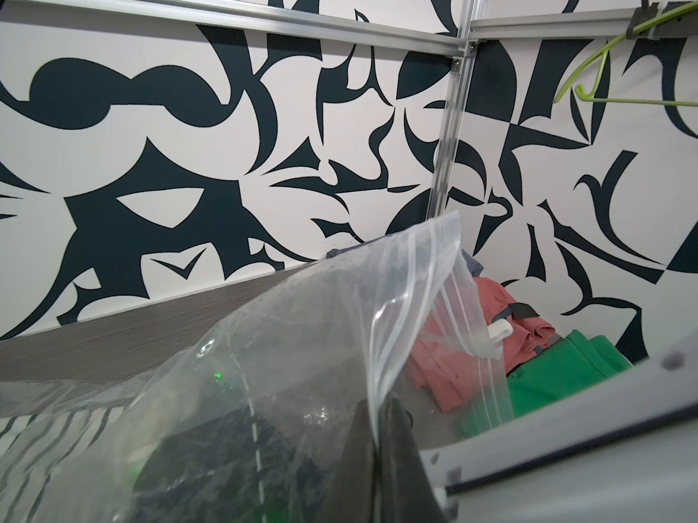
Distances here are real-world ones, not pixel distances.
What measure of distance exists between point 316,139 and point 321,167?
53 mm

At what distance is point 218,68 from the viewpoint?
0.46 m

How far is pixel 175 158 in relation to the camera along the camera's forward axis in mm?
482

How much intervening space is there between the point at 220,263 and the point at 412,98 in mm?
529

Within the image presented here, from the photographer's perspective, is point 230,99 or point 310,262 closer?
point 230,99

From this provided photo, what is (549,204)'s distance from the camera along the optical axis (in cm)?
56.1

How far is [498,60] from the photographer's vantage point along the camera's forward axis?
595 millimetres

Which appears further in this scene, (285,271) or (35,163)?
(285,271)

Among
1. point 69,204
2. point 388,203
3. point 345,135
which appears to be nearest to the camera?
point 69,204

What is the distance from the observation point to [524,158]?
0.59 metres

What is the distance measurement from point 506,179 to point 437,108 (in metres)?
0.23

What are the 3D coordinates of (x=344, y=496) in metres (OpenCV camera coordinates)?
(-0.001, 0.046, 0.062)

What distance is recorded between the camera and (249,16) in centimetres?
42.9

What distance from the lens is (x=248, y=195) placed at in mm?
563

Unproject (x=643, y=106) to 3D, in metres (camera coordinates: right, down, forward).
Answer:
(0.450, -0.222, 0.405)

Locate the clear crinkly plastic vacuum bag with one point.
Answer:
(306, 312)

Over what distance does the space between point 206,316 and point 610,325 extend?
2.396 ft

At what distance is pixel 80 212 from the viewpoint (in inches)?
18.00
